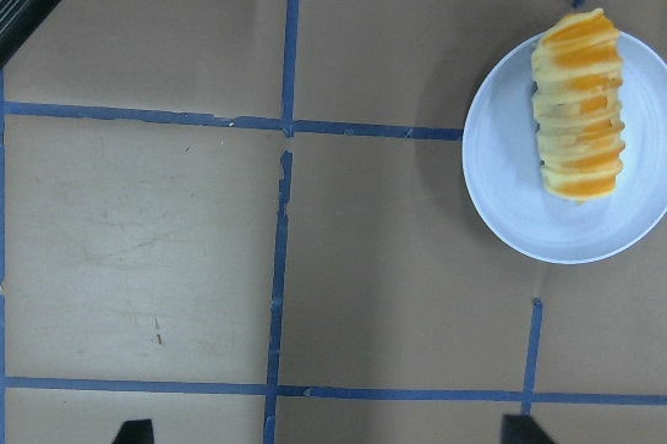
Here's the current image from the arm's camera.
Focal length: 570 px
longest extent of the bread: 6 in
